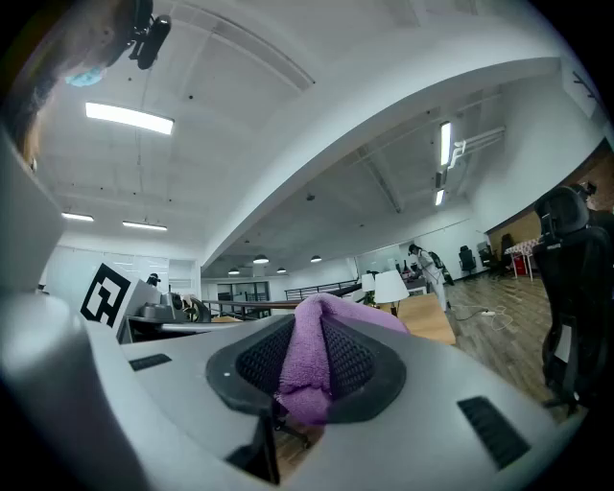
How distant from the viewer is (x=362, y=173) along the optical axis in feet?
11.214

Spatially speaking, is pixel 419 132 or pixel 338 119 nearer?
pixel 338 119

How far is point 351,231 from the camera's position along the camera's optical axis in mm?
6754

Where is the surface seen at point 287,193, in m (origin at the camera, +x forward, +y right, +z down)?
(1.631, -0.219, -0.606)

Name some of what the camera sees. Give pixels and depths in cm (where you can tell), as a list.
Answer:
- cloth (307,360)
- lamp (389,287): 76.5 cm

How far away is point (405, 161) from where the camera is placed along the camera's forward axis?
9.668 ft

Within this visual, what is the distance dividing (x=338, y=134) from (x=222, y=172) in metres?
2.883

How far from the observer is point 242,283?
6.572m

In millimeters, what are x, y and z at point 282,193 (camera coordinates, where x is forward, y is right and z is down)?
(1616, -273, -602)

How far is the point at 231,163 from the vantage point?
263.6cm

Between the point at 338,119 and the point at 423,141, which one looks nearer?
the point at 338,119

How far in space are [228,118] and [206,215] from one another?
3.429 m

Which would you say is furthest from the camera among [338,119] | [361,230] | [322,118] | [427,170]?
[361,230]

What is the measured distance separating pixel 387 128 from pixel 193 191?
4.224 metres

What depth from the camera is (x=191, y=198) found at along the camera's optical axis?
3274 mm

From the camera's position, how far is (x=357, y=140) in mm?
1029

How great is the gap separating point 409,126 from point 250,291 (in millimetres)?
7994

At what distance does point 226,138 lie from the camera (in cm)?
206.2
